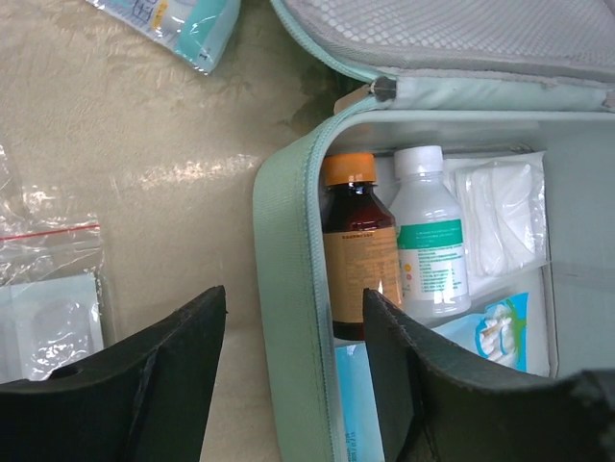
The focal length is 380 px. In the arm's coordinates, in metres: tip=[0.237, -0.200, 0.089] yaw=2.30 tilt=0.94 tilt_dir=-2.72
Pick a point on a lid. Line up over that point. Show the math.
Lid: at (353, 167)
Where the gripper would land: (247, 280)
Gap right in the picture: about 0.046 m
Gap up in the picture: about 0.062 m
Picture right, in the arm's axes = (cos(yaw), sin(yaw)) = (cos(2.30), sin(2.30)) = (-0.666, 0.746)
Picture up, in the arm's axes = (-sin(yaw), cos(yaw)) = (-0.746, -0.666)
Move = gap right * picture right + gap up * picture up = 0.046 * (-0.666, 0.746) + 0.062 * (-0.746, -0.666) = (-0.077, -0.007) m
Target = tip + move = (0.237, -0.200) + (-0.077, -0.007) = (0.160, -0.207) m
Length of the move = sqrt((-0.077)^2 + (-0.007)^2) = 0.077 m
Lined up to begin with (within 0.02 m)? 0.077 >= 0.02, so no
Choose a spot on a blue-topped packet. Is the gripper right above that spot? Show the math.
Blue-topped packet: at (494, 334)
Where the gripper would land: (247, 280)
Gap right in the picture: about 0.176 m
Gap up in the picture: about -0.043 m
Picture right, in the arm's axes = (cos(yaw), sin(yaw)) = (cos(2.30), sin(2.30)) = (-0.666, 0.746)
Picture up, in the arm's axes = (-sin(yaw), cos(yaw)) = (-0.746, -0.666)
Move = gap right * picture right + gap up * picture up = 0.176 * (-0.666, 0.746) + (-0.043) * (-0.746, -0.666) = (-0.085, 0.160) m
Target = tip + move = (0.237, -0.200) + (-0.085, 0.160) = (0.152, -0.040) m
Length of the move = sqrt((-0.085)^2 + 0.160^2) = 0.181 m
Lined up (within 0.02 m)? 0.181 >= 0.02, so no
